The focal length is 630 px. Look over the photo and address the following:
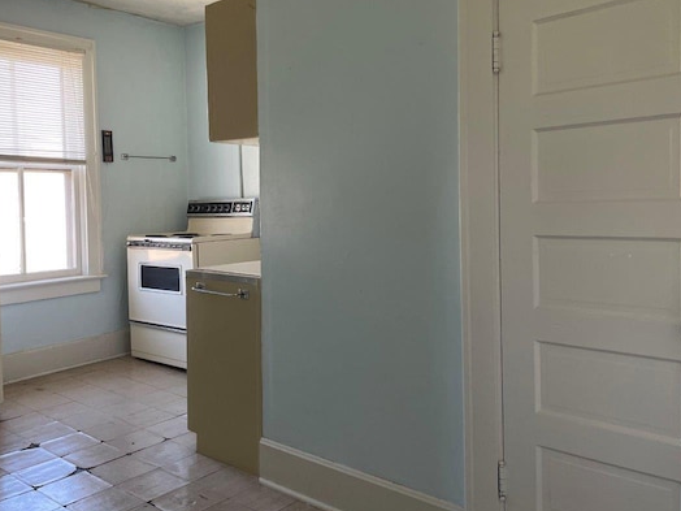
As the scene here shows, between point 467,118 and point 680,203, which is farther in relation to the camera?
point 467,118

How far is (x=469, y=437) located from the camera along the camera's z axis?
2.15 m

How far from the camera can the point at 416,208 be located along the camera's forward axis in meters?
2.25

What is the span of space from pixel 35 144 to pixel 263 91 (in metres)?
2.47

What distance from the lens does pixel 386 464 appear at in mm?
2410

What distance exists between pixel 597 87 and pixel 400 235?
2.65 feet

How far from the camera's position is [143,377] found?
4475mm

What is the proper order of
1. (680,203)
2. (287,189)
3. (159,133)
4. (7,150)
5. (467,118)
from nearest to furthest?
1. (680,203)
2. (467,118)
3. (287,189)
4. (7,150)
5. (159,133)

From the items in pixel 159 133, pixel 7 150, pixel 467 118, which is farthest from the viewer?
pixel 159 133

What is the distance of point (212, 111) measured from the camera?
9.94 feet

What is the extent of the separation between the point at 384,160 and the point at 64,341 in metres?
3.35

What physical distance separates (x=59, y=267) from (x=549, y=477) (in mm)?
3863

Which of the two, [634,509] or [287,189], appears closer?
[634,509]

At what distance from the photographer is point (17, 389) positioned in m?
4.20

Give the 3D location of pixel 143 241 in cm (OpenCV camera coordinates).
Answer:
(-150, -11, 475)

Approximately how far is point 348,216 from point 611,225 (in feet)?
3.16

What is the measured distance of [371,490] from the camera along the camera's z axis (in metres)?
2.45

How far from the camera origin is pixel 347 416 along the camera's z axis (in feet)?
8.26

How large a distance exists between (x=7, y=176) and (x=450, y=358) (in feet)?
11.5

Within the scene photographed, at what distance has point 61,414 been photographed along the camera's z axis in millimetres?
3728

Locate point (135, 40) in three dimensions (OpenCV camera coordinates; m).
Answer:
(-1.65, -1.73, 4.99)

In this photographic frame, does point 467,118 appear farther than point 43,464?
No

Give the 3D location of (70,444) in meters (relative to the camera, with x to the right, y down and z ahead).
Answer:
(-1.41, 0.98, 3.28)
